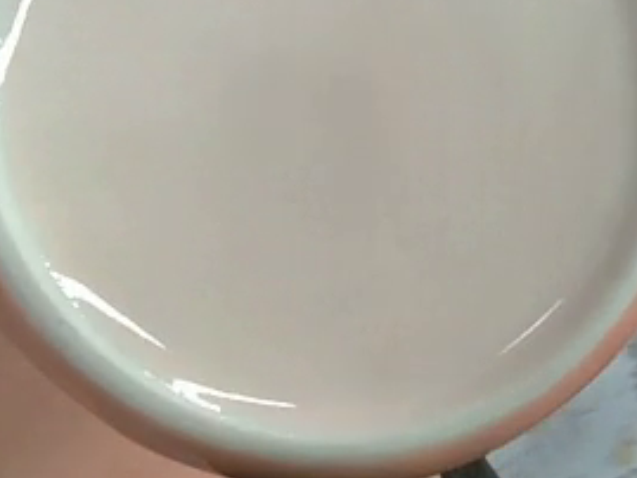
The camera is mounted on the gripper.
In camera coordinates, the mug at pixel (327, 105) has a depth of 9 centimeters.
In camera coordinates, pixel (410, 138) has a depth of 9 centimeters.
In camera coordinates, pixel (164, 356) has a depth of 9 centimeters.
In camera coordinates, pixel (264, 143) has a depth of 9 centimeters.
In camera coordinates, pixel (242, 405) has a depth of 9 centimeters.
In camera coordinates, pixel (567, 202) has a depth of 9 centimeters.
